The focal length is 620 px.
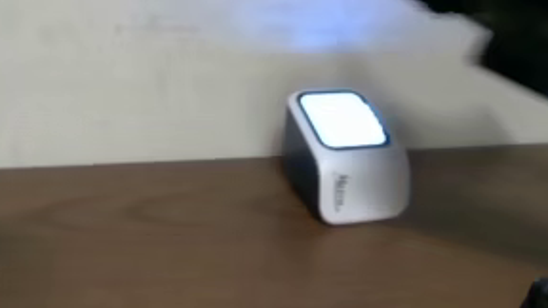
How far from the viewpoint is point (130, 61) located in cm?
60.5

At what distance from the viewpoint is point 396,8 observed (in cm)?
66.2

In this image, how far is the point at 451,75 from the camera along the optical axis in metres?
0.716

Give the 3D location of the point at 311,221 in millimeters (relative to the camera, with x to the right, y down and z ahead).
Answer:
(31, 59, 567)

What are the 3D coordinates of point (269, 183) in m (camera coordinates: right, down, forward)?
(-0.006, 0.028, 0.626)

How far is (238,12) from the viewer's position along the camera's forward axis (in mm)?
615

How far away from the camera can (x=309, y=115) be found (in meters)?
0.584

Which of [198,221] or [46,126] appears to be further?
[46,126]

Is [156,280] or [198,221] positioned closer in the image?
[156,280]

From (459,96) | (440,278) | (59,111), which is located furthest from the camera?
(459,96)

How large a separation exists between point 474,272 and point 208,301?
21.5 cm

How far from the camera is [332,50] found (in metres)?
0.661

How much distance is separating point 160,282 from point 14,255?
12.0 cm

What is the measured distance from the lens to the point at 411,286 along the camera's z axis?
0.491 metres

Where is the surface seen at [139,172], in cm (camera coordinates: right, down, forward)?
(-13.7, 1.8, 62.3)

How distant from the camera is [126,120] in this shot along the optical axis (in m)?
0.629

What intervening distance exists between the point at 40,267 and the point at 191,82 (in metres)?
0.248

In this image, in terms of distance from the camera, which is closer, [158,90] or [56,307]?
[56,307]

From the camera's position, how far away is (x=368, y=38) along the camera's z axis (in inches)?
26.28

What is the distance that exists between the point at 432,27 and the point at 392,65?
60 millimetres

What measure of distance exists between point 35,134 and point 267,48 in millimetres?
253

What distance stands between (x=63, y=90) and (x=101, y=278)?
22.2 cm

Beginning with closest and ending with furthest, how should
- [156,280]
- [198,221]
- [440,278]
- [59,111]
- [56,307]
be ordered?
[56,307]
[156,280]
[440,278]
[198,221]
[59,111]
